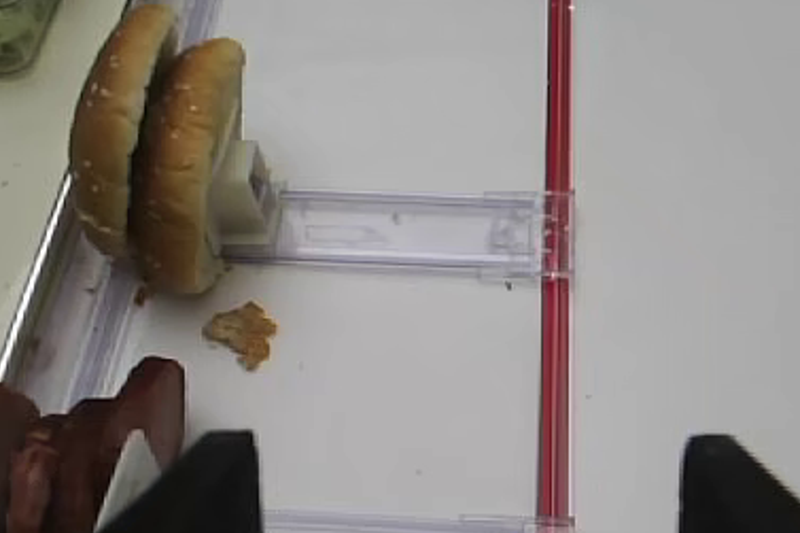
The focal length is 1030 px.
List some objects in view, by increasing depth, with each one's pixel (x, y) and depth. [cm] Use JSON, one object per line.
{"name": "brown food crumb", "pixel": [247, 330], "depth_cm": 37.7}
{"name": "clear plastic rail", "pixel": [493, 234], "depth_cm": 40.1}

